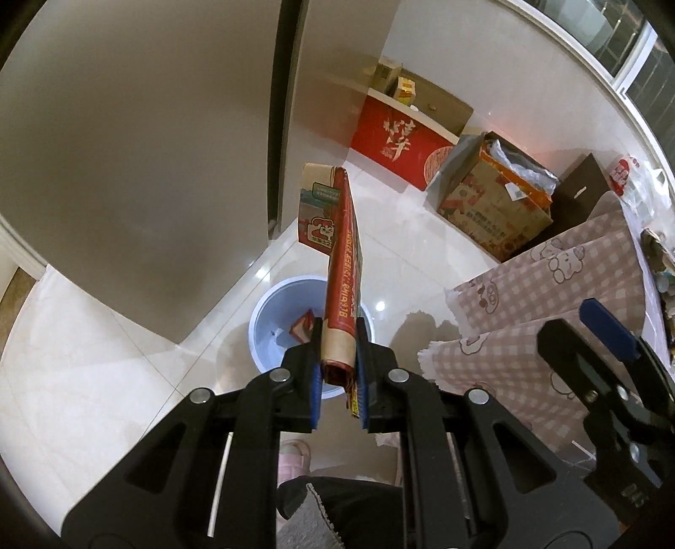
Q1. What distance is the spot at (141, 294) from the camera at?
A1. around 34.4 centimetres

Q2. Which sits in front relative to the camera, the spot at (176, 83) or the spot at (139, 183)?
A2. the spot at (176, 83)

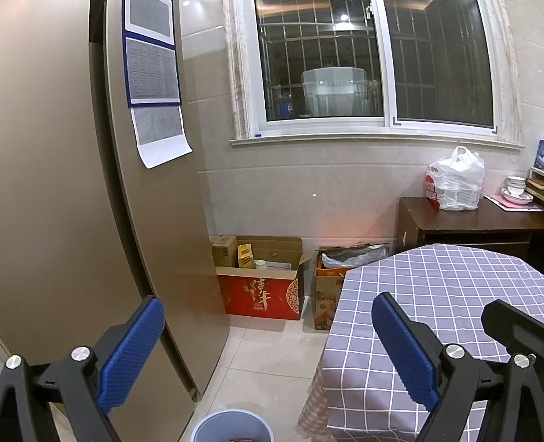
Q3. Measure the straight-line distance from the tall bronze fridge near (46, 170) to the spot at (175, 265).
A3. around 55.3 centimetres

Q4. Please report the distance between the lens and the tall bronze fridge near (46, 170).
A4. around 37.9 centimetres

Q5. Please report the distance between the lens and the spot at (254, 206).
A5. around 145.7 centimetres

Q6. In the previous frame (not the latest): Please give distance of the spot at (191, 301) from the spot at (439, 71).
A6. around 120.4 centimetres

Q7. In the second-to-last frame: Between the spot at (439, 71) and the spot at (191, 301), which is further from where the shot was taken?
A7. the spot at (439, 71)

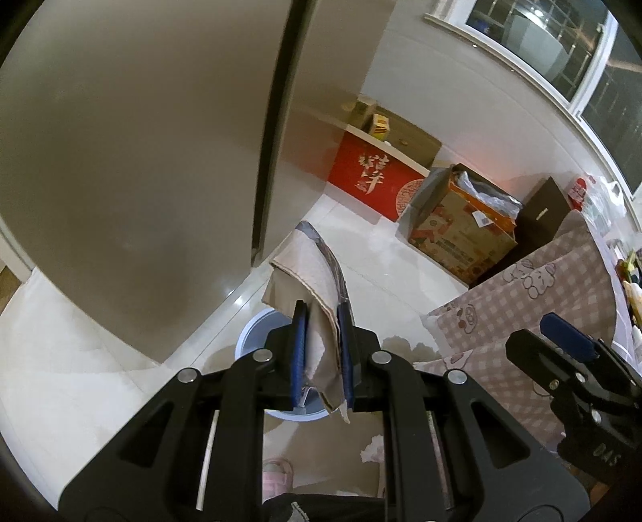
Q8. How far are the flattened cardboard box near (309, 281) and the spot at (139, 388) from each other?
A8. around 72.4 centimetres

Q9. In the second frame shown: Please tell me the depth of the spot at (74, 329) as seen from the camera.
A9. around 43.0 centimetres

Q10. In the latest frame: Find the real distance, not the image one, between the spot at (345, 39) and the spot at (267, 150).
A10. around 30.7 centimetres

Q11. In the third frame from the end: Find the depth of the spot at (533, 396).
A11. around 21.5 centimetres

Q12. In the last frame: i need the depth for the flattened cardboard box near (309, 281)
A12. around 10.3 centimetres

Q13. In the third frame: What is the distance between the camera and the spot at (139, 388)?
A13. around 45.9 centimetres

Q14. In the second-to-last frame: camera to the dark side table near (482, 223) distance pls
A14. around 86.4 centimetres

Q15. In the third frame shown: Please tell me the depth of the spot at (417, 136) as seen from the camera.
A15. around 101.6 centimetres

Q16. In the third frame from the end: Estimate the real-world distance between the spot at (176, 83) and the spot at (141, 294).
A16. around 33.3 centimetres

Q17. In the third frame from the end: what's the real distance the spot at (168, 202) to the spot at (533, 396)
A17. around 54.0 centimetres

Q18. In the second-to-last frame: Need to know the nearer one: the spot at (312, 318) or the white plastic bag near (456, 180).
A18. the white plastic bag near (456, 180)

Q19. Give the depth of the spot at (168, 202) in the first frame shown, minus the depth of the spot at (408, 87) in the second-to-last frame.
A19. -84.3 centimetres

